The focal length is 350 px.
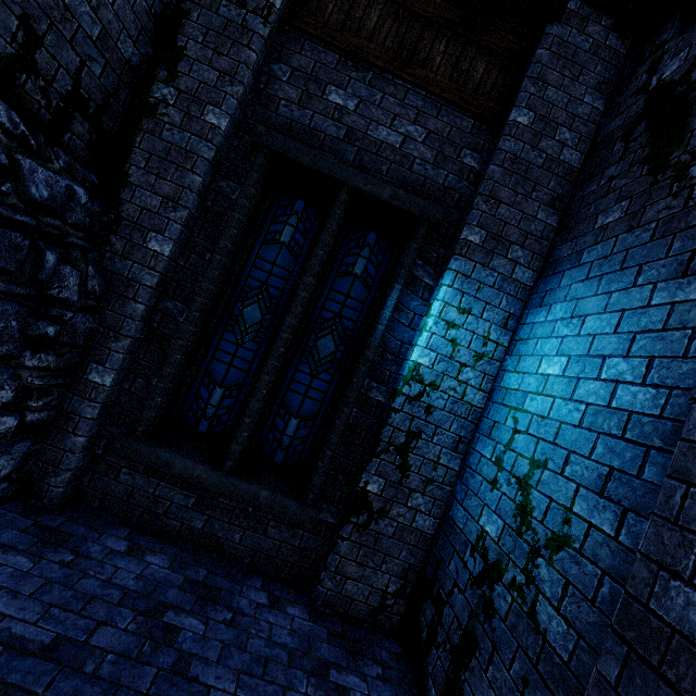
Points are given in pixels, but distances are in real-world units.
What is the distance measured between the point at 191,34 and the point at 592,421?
5.32 m

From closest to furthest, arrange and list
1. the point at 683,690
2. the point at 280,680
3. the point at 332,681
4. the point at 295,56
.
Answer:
the point at 683,690
the point at 280,680
the point at 332,681
the point at 295,56

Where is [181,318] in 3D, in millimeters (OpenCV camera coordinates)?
(-1887, -338, 3934)

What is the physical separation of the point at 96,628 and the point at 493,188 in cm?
540

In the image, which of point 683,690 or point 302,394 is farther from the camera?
point 302,394

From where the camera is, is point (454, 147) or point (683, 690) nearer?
point (683, 690)

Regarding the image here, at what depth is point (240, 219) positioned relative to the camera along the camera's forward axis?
12.9 ft

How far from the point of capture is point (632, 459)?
2.14 metres

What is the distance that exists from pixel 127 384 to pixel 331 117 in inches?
152

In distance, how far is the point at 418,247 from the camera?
13.2 ft

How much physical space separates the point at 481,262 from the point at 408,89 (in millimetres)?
2286

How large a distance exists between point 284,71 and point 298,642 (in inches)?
237

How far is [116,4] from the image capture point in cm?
322

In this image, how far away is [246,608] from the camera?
3336mm

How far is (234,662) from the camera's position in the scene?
2.76m

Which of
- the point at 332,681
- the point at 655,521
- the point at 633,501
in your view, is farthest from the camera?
the point at 332,681

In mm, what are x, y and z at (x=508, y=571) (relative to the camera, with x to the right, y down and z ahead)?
(1259, 1755, 2732)

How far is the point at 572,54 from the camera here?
13.2 ft

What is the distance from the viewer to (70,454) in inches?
140

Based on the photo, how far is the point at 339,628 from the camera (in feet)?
11.8

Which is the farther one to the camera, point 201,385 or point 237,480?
point 201,385

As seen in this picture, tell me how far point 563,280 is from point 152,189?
4.40 metres

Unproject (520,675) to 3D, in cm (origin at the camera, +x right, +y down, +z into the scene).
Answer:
(113, 214, 227)
